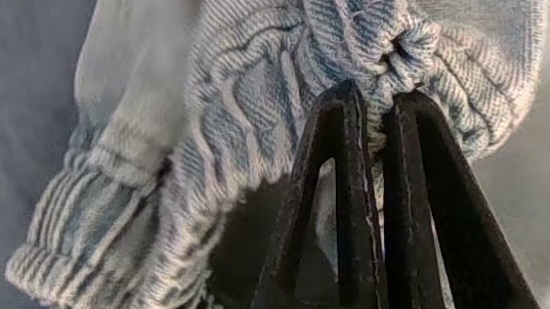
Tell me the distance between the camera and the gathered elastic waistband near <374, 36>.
12.3 cm
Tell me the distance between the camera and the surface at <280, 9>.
14.0 cm
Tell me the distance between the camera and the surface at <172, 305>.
15.9 cm
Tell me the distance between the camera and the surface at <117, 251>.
16.5 cm
